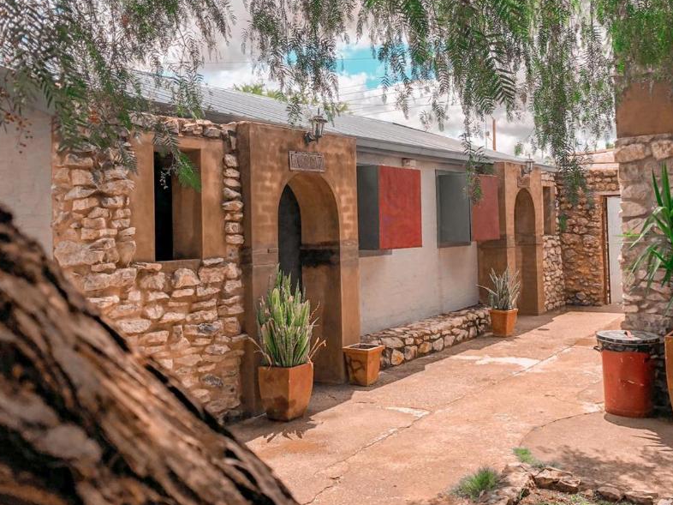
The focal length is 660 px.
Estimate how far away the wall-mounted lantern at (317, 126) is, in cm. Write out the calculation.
Edges: (320, 111), (309, 144)
Real span ≈ 35.3 cm
Span in the image = √((320 - 309)² + (144 - 111)²) = 35 px
Distance = focal length · real span / span in the image = 660 · 35.3 / 35 = 665.7 cm
